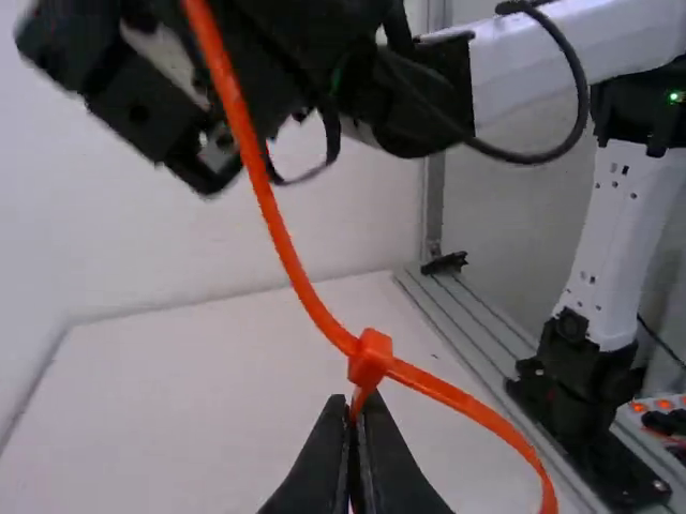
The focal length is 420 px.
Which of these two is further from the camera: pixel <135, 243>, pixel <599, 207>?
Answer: pixel <135, 243>
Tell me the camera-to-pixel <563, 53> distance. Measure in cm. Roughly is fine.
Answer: 26
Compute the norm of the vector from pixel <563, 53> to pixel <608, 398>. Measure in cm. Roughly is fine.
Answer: 35
